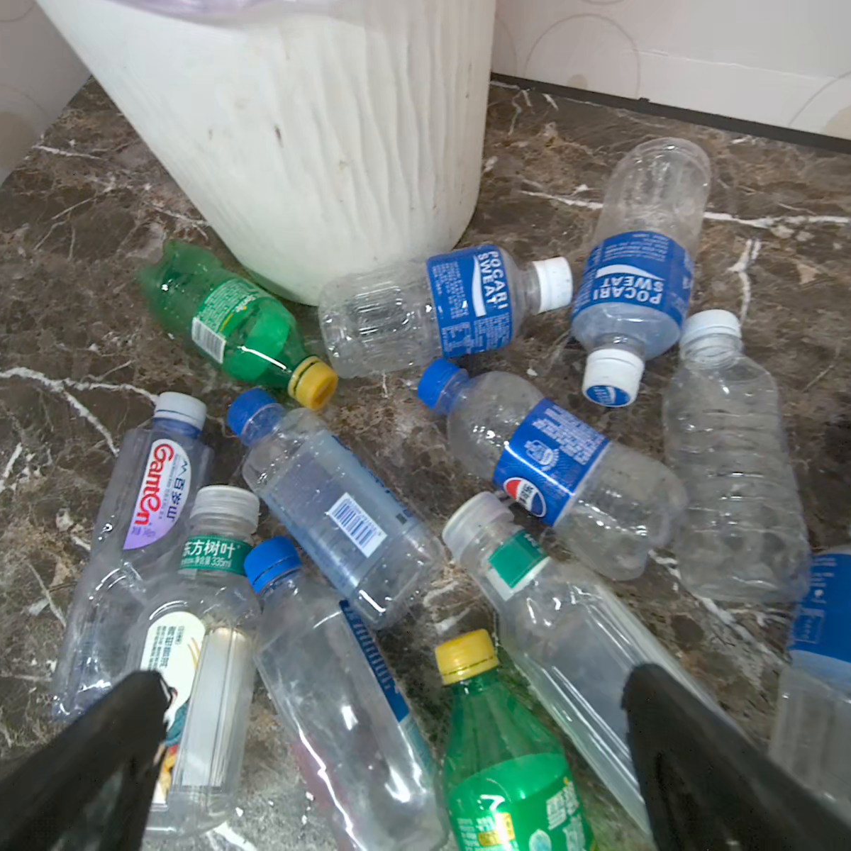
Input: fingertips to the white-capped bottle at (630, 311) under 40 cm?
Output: Yes
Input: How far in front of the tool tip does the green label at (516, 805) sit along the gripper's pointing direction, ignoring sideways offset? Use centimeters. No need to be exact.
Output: Around 5 cm to go.
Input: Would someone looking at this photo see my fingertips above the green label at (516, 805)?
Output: Yes.
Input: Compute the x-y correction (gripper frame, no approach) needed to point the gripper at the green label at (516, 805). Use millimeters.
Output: Move 52 mm to the right and 138 mm down.
